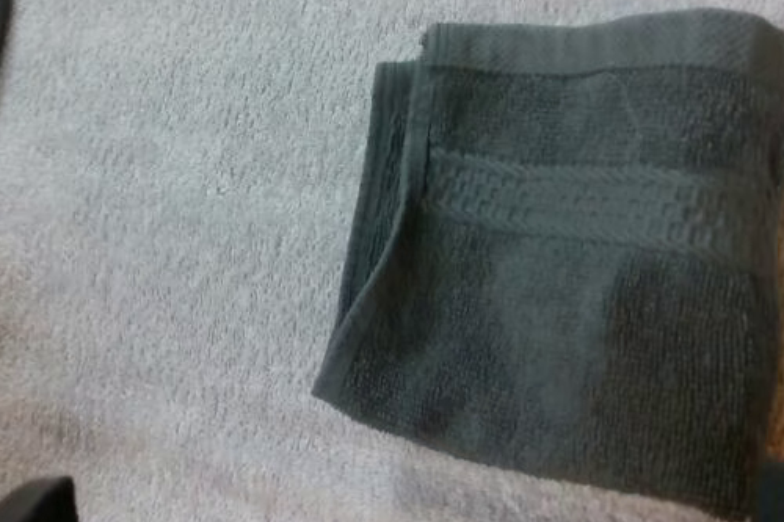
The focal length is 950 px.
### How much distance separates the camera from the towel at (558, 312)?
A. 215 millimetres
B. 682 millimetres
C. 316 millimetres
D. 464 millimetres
C

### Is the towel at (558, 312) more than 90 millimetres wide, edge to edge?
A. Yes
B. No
A

